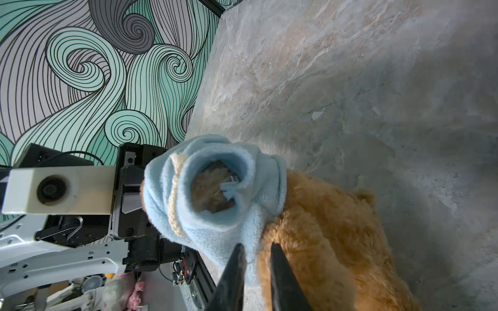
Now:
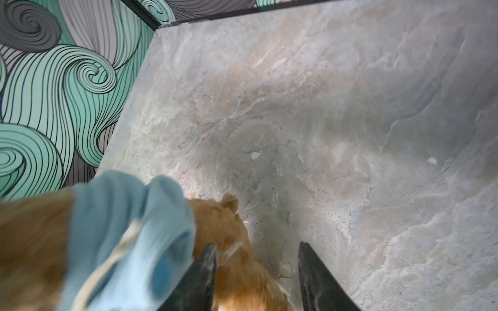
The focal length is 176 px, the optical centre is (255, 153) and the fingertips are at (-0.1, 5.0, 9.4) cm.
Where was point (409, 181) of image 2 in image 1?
out of view
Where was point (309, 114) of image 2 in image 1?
[390, 52]
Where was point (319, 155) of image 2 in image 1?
[404, 102]
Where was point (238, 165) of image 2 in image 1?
[297, 128]
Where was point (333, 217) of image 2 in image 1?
[425, 179]
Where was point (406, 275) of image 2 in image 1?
out of view
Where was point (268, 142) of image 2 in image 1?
[332, 97]
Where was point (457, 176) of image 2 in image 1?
out of view
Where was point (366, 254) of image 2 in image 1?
[485, 231]
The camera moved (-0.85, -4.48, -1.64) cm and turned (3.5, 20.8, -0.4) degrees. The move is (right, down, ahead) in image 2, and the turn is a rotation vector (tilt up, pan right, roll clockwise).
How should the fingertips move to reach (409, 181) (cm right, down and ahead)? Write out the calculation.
In image 1: out of view, so can't triangulate
Depth by eye: about 22.2 cm
Right of the camera: about 19.4 cm
Down from the camera: about 3.3 cm
From the fingertips = (right, down, depth) - fingertips = (19.4, 3.3, 22.2) - (-0.1, 5.0, 9.4) = (19.5, -1.7, 12.8) cm
Would the fingertips close on that exact spot? no
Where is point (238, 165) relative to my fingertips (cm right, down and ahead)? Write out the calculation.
In image 1: (297, 128)
Lens distortion: small, but non-square pixels can throw off triangulation
Depth by eye: about 34.0 cm
Right of the camera = (x - centre x) * depth / focal length = (238 - 255) * 34.0 / 176 = -3.3 cm
Down from the camera = (y - centre y) * depth / focal length = (165 - 153) * 34.0 / 176 = 2.3 cm
From the fingertips = (right, down, depth) - fingertips = (-3.3, 2.3, 34.0) - (-0.1, 5.0, 9.4) = (-3.2, -2.7, 24.6) cm
Would the fingertips close on that exact spot? no
